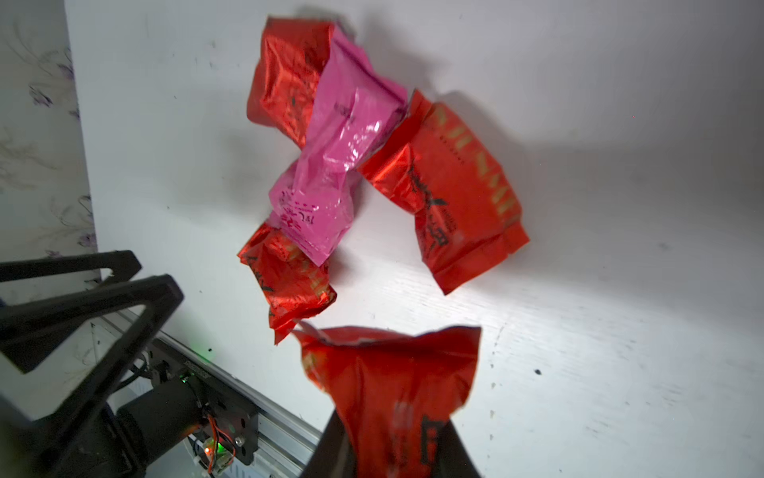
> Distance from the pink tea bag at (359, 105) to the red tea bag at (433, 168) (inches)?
1.9 inches
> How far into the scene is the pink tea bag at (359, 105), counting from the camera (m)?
0.133 meters
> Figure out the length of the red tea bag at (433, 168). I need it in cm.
8.2 centimeters
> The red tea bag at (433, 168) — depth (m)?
0.127 meters
